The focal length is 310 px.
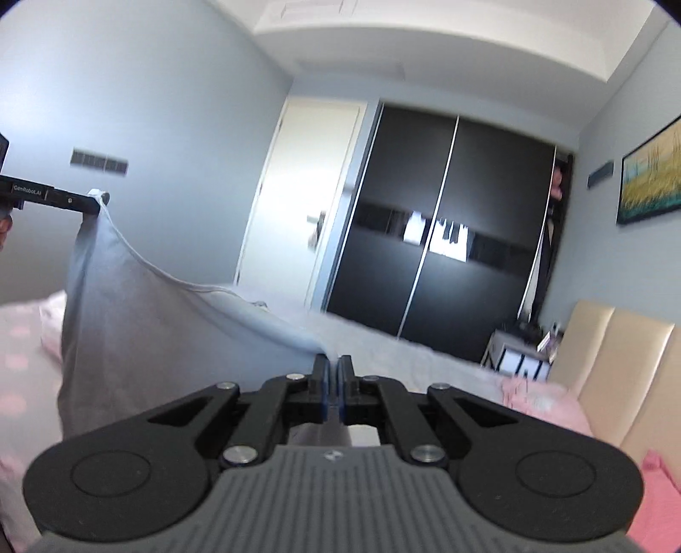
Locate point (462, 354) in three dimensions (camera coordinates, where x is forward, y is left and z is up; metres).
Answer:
(2.441, -1.056, -0.550)

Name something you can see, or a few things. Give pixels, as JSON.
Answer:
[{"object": "bed", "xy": [26, 366]}, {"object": "grey garment", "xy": [141, 315]}]

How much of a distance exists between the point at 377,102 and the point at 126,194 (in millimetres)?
2223

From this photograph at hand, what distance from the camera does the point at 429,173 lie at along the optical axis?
8.205 ft

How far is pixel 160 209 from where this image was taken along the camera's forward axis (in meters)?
2.033

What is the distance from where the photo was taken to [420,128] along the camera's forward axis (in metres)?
2.496

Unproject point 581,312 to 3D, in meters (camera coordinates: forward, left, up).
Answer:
(1.303, -1.291, -0.130)

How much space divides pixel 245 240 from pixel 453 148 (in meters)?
2.154

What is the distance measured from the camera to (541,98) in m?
1.760

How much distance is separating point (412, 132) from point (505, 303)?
65.55 inches

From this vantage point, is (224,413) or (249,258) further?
(249,258)

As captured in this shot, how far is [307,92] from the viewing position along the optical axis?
2.774 metres

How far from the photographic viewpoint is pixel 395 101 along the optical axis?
98.34 inches

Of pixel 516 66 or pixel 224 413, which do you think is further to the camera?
pixel 516 66

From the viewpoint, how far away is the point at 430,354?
5.124 feet

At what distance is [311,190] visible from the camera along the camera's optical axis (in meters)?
2.854

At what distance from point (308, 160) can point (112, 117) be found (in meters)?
1.840

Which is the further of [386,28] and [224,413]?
[386,28]
